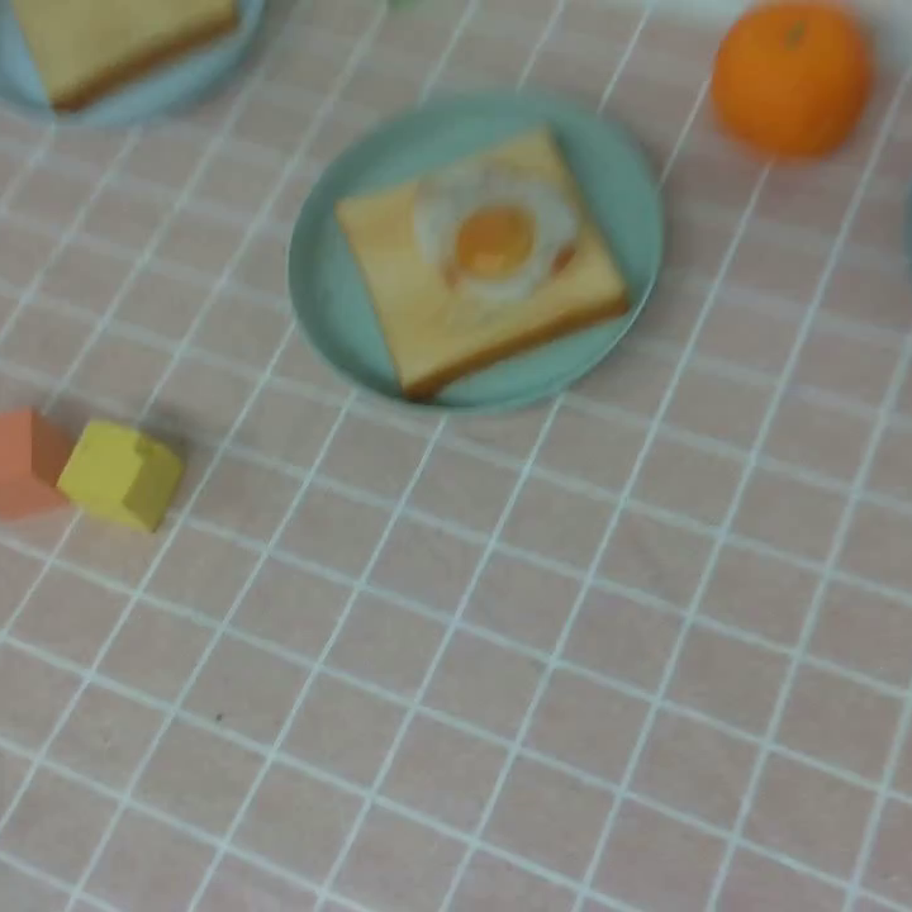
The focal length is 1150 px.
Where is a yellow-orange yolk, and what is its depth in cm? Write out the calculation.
Location: (493, 245)
Opposite edges: (455, 242), (533, 242)
Size in pixels = 533 - 455 = 78 px
True size ≈ 3.9 cm
Depth = focal length * true size / size in pixels = 1150 * 3.9 / 78 = 57.5 cm
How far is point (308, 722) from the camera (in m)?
0.49
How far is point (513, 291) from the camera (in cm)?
54.7
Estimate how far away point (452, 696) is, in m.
0.49
